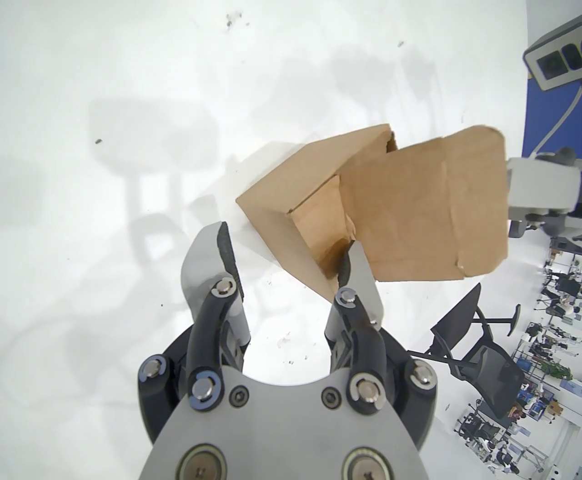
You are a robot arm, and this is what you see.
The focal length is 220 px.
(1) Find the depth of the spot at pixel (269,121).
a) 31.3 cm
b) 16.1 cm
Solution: b) 16.1 cm
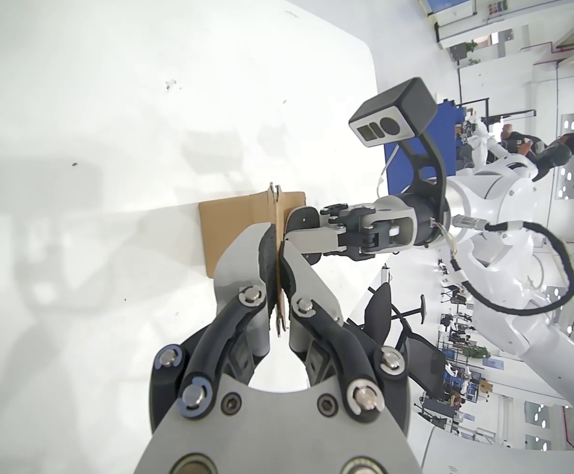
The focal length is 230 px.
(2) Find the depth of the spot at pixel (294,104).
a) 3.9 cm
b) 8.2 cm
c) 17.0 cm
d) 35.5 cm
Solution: d) 35.5 cm
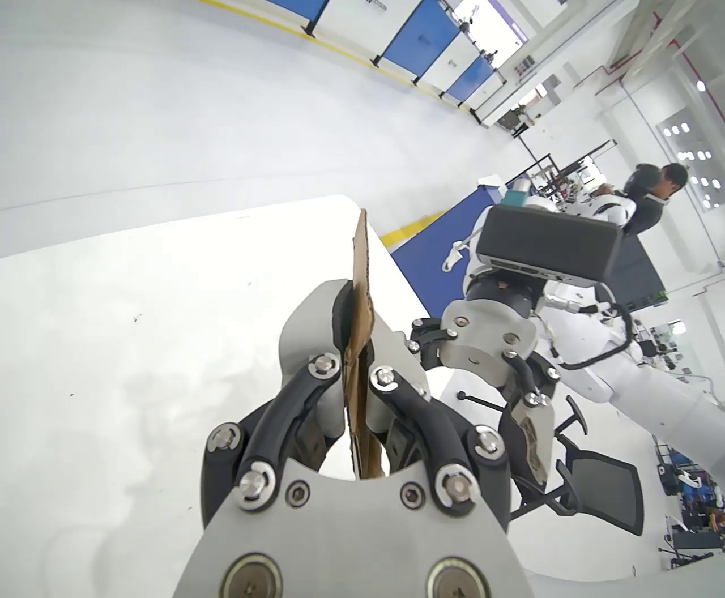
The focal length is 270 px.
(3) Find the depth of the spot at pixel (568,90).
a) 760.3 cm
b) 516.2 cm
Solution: b) 516.2 cm
